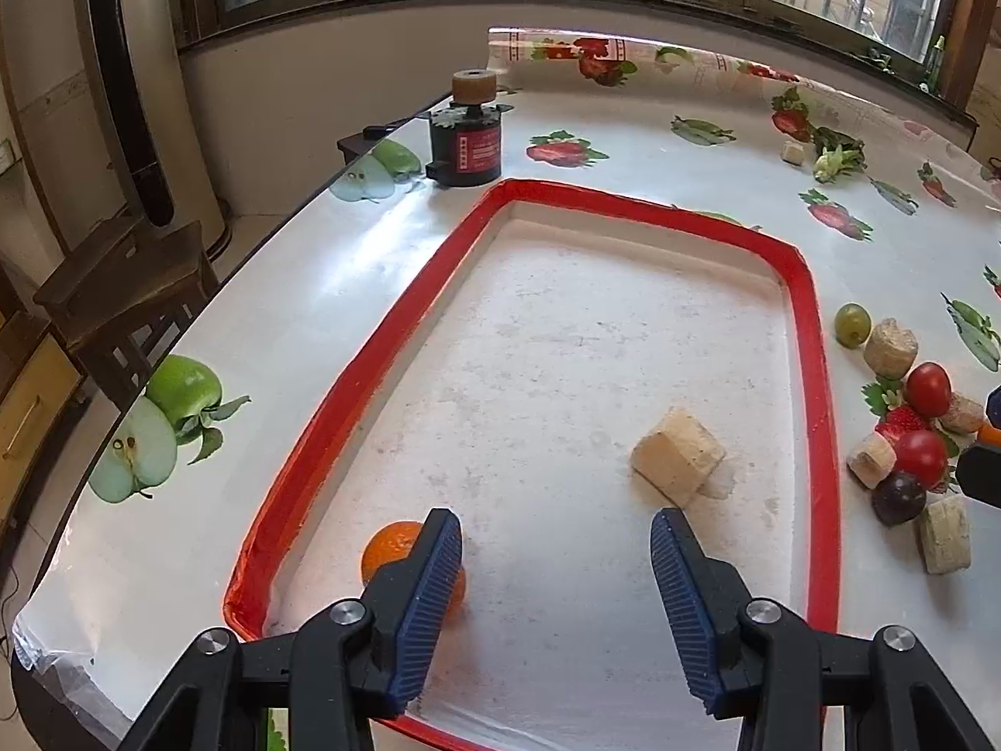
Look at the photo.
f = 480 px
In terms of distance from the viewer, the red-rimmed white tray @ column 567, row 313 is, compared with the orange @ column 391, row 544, farther.
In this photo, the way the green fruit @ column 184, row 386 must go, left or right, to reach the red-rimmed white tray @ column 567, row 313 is right.
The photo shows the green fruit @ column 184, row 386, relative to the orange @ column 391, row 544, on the left.
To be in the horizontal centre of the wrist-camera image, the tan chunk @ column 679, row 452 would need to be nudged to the left.
